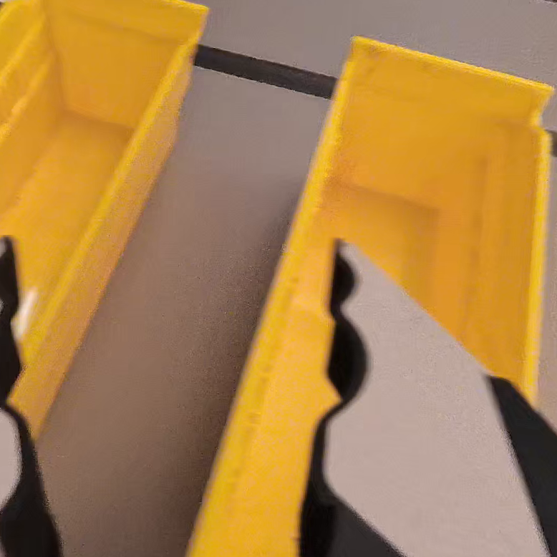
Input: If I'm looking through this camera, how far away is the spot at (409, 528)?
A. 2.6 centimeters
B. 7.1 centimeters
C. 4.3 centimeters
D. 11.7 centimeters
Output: B
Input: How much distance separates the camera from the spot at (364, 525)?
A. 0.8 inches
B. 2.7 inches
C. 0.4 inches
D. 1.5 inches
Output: B
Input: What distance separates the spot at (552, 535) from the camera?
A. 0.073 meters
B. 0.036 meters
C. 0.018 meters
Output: A
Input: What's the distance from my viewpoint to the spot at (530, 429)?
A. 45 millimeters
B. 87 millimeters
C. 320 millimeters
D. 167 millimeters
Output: B
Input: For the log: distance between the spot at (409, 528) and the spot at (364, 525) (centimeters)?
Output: 0.5 centimeters
